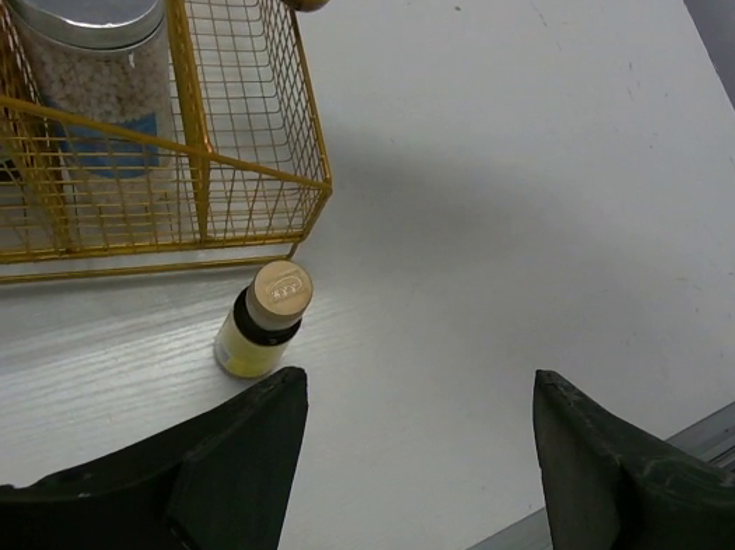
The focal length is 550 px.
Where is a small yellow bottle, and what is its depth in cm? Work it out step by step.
Position in the image: (262, 322)
Edge pixels: (235, 304), (294, 335)
Apparent size = sqrt((294 - 235)**2 + (335 - 304)**2) = 67 px
True size ~ 3.5 cm
Distance from the camera = focal length * true size / apparent size = 550 * 3.5 / 67 = 28.7 cm
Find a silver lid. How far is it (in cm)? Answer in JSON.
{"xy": [88, 11], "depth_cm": 21.6}
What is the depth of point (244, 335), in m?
0.293
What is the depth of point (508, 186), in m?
0.530
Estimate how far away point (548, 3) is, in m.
0.625
